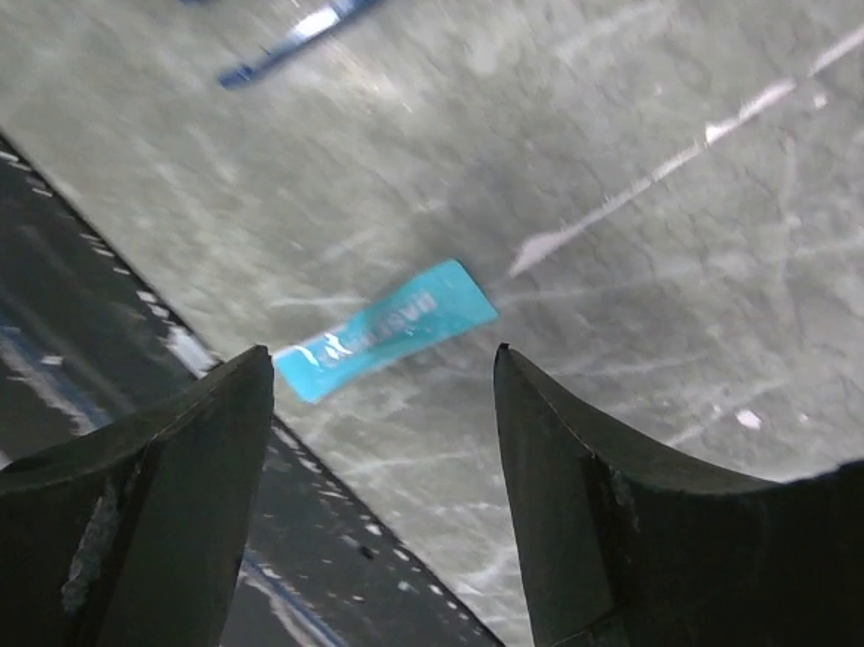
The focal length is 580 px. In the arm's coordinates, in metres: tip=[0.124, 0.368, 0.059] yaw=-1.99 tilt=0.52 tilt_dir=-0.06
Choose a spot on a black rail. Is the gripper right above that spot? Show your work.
Black rail: at (51, 307)
Where the gripper would land: (412, 299)
Gap right in the picture ≈ -0.136 m
Gap up in the picture ≈ -0.014 m
Picture right, in the arm's axes = (cos(yaw), sin(yaw)) = (cos(-1.99), sin(-1.99)) = (-0.407, -0.913)
Picture up, in the arm's axes = (-sin(yaw), cos(yaw)) = (0.913, -0.407)
Move = gap right * picture right + gap up * picture up = -0.136 * (-0.407, -0.913) + (-0.014) * (0.913, -0.407) = (0.043, 0.130) m
Goal = tip + move = (0.124, 0.368) + (0.043, 0.130) = (0.167, 0.498) m
Length of the move = sqrt(0.043^2 + 0.130^2) = 0.137 m
Lined up (within 0.02 m)? 0.137 >= 0.02, so no
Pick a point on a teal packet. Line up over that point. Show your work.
Teal packet: at (384, 330)
Where the gripper would land: (412, 299)
Gap right in the picture ≈ -0.010 m
Gap up in the picture ≈ -0.013 m
Picture right, in the arm's axes = (cos(yaw), sin(yaw)) = (cos(-1.99), sin(-1.99)) = (-0.407, -0.913)
Picture up, in the arm's axes = (-sin(yaw), cos(yaw)) = (0.913, -0.407)
Move = gap right * picture right + gap up * picture up = -0.010 * (-0.407, -0.913) + (-0.013) * (0.913, -0.407) = (-0.008, 0.014) m
Goal = tip + move = (0.124, 0.368) + (-0.008, 0.014) = (0.116, 0.382) m
Length of the move = sqrt((-0.008)^2 + 0.014^2) = 0.016 m
Already lined up (within 0.02 m)? 0.016 < 0.02, so yes
